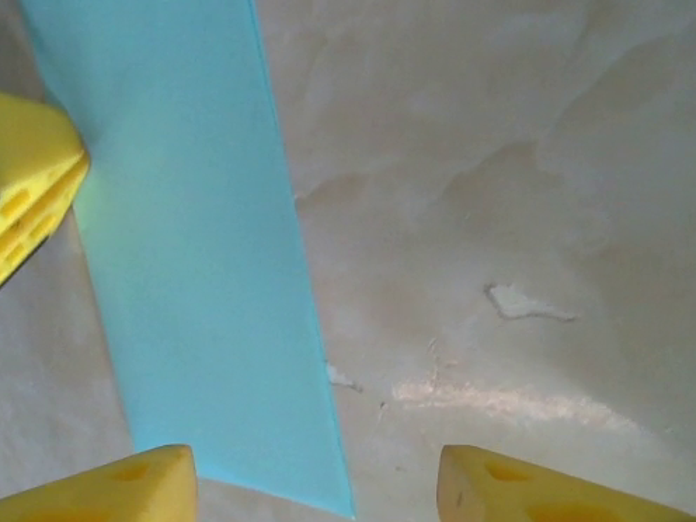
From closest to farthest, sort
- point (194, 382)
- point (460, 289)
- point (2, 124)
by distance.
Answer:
point (460, 289) → point (2, 124) → point (194, 382)

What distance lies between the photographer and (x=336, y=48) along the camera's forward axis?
0.118 m

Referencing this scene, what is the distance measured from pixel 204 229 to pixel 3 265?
7.6 centimetres

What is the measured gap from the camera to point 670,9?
3.38 inches

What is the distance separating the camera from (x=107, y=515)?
66 millimetres

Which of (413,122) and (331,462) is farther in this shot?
(331,462)

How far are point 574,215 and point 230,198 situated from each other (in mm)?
85

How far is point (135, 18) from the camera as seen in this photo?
148 millimetres

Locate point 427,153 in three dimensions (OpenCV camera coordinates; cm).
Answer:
(1.6, -2.2, 11.3)

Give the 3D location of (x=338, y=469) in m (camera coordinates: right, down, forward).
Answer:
(-0.003, 0.057, 0.150)

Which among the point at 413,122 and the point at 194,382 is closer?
the point at 413,122

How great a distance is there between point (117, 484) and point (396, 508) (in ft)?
0.291

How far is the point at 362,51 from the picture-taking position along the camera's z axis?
11.5 centimetres

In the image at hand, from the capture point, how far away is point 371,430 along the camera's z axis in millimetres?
140

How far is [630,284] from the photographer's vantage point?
0.099 meters

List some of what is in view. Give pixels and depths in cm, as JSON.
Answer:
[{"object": "paper", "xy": [180, 229], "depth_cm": 16.0}]

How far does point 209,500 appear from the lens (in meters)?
0.189

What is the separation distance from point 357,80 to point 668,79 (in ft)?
0.186
